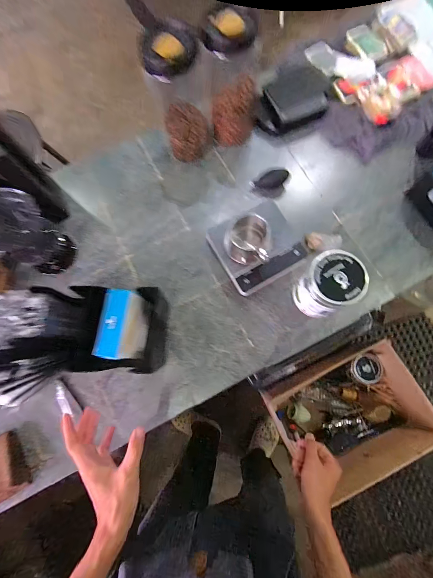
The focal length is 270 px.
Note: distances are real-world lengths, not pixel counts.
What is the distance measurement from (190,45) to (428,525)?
2096 mm

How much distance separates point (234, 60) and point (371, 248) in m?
0.452

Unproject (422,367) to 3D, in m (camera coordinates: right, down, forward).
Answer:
(1.080, 0.411, 1.408)

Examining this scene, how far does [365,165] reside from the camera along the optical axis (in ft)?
2.026

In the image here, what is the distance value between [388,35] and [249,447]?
155.4 cm

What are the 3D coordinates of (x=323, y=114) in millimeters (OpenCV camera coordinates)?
(252, -410, 634)

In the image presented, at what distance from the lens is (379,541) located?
1.328 m

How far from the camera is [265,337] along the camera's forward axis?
0.534 meters

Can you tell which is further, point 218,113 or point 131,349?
point 218,113

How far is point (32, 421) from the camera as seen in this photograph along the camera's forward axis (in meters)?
0.524

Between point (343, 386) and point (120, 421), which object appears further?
point (343, 386)

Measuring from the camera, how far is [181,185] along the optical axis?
0.633 meters

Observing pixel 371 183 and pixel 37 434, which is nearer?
pixel 37 434

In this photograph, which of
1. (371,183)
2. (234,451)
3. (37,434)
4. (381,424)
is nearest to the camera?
(37,434)

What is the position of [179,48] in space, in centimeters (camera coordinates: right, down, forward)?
(-6.3, -40.5, 45.3)

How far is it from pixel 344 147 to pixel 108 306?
2.019 feet

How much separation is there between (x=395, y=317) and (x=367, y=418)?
749mm

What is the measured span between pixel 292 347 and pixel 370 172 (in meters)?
0.526

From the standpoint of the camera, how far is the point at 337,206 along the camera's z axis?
0.599 meters

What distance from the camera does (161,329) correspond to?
53.0cm

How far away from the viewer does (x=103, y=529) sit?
35.3cm

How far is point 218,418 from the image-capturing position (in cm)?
138.3

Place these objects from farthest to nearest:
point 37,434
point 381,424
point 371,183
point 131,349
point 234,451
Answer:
point 234,451 → point 381,424 → point 371,183 → point 37,434 → point 131,349
